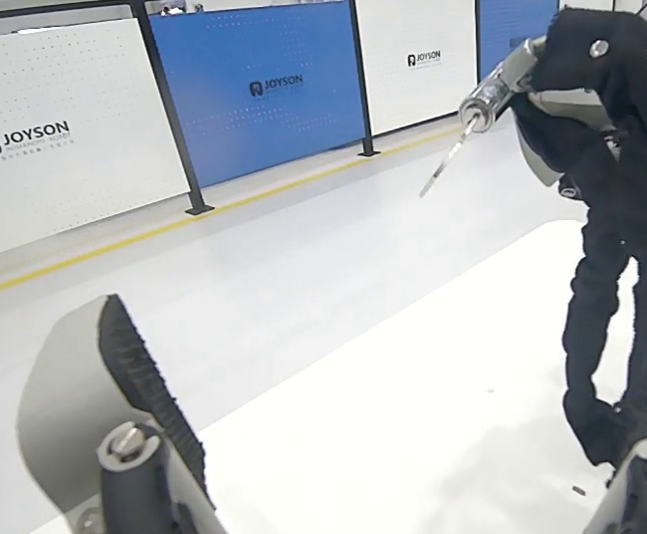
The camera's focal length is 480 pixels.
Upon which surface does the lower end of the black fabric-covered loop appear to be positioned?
The lower end of the loop appears to be over the white tabletop.
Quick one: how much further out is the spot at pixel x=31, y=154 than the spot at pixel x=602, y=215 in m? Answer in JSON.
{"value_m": 2.39}
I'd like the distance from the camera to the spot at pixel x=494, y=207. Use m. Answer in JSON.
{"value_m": 2.54}
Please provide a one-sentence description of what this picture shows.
A robotic gripper is seen above a white table, with a black fabric-covered item bearing a metal cylinder at the right and blue and white partition panels in the background.
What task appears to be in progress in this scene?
Handling a black fabric-covered item
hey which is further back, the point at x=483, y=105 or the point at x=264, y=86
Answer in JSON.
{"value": "point at x=264, y=86"}
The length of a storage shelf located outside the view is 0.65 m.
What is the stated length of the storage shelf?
0.65 m
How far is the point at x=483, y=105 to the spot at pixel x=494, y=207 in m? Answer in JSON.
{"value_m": 2.48}
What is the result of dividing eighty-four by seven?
Twelve
